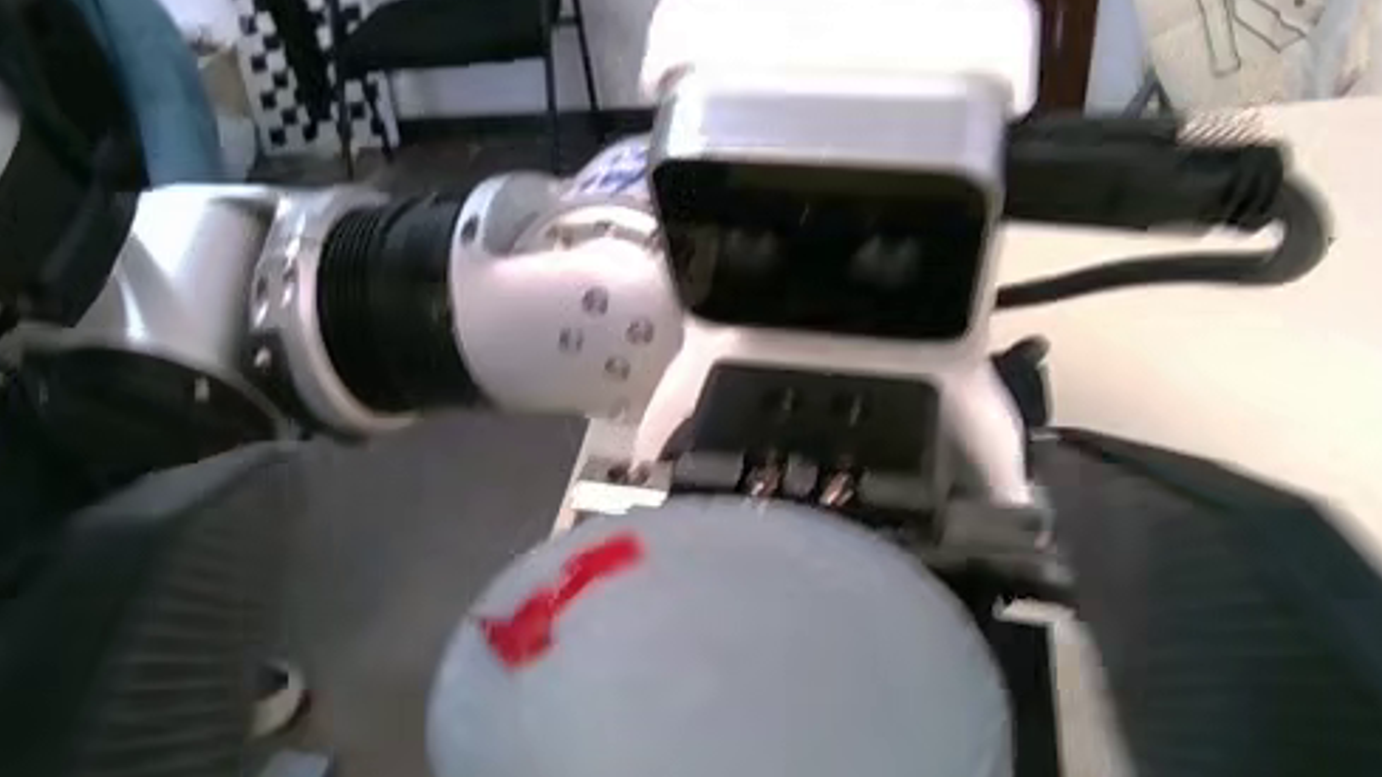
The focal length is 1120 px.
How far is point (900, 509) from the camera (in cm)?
14.4
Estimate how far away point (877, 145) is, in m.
0.133
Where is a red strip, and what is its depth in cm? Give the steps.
Location: (521, 639)
Edges: (494, 648), (642, 549)
Span in pixels = sqrt((642 - 494)^2 + (648 - 549)^2) = 178 px
Actual span: about 1.5 cm
Distance from the camera = focal length * actual span / span in pixels = 1120 * 1.5 / 178 = 9.4 cm
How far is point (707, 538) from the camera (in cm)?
9.6
